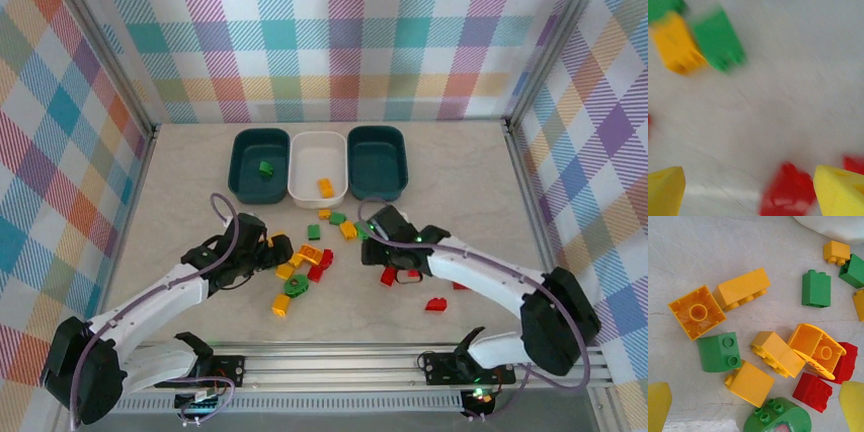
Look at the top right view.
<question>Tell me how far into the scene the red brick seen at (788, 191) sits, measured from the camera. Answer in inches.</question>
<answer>5.7</answer>
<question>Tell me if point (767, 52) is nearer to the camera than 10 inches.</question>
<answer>yes</answer>
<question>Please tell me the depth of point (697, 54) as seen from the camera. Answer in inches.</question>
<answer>5.9</answer>
